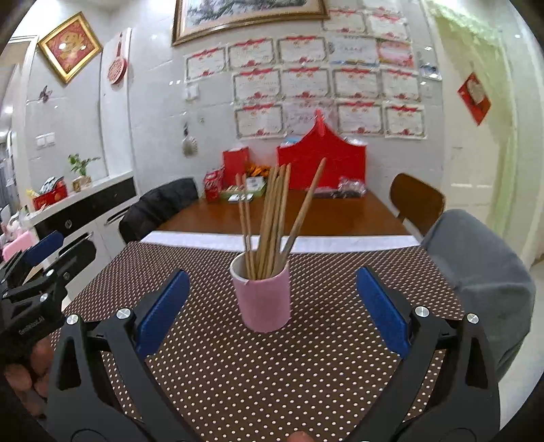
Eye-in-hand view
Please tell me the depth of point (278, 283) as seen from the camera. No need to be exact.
0.26 meters

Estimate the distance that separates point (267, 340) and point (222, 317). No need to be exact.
0.09 meters

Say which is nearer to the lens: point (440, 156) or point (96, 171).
Point (440, 156)

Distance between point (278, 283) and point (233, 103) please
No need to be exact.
1.07 meters

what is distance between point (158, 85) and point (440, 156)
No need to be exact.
1.85 meters

